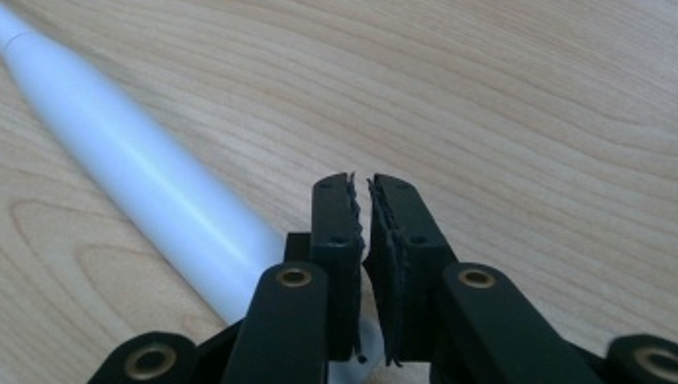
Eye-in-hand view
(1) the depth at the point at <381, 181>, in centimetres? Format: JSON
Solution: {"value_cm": 9.8}
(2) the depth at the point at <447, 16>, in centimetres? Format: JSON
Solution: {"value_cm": 16.9}
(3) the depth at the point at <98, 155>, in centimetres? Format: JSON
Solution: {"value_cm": 10.6}
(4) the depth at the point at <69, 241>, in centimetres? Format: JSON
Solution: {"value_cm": 12.6}
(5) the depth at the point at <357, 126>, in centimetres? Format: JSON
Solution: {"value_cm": 14.6}
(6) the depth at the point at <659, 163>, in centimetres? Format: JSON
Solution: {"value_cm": 14.5}
